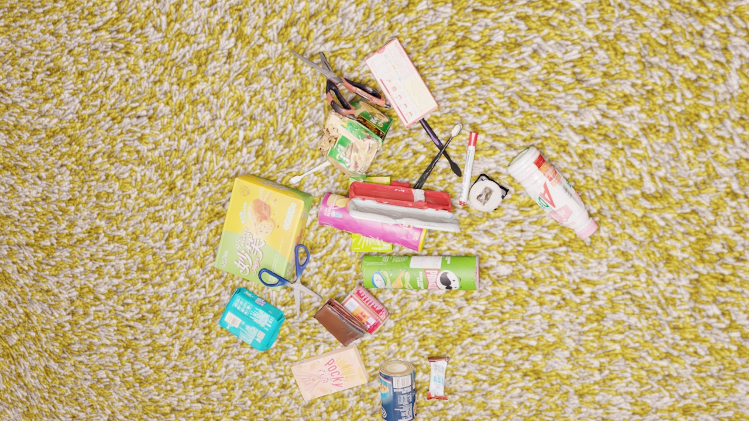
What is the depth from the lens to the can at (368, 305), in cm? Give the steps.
Edge pixels: (349, 293), (382, 325)
Real span across the line of sight: about 9.7 cm
Span in the image = sqrt((382 - 349)^2 + (325 - 293)^2) = 46 px
Focal length: about 540 px
Distance from the camera = focal length * real span / span in the image = 540 * 9.7 / 46 = 113.9 cm
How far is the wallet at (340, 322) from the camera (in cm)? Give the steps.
Edge pixels: (322, 306), (358, 338)
Real span across the line of sight: about 10.1 cm
Span in the image = sqrt((358 - 322)^2 + (338 - 306)^2) = 48 px
Distance from the camera = focal length * real span / span in the image = 540 * 10.1 / 48 = 113.6 cm
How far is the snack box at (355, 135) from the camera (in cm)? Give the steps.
Edge pixels: (368, 102), (334, 166)
Real span across the line of sight: about 13.8 cm
Span in the image = sqrt((368 - 334)^2 + (166 - 102)^2) = 72 px
Distance from the camera = focal length * real span / span in the image = 540 * 13.8 / 72 = 103.5 cm
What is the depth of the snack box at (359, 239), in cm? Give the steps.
Edge pixels: (372, 177), (372, 252)
Real span across the line of sight: about 15.4 cm
Span in the image = 252 - 177 = 75 px
Distance from the camera = focal length * real span / span in the image = 540 * 15.4 / 75 = 110.9 cm
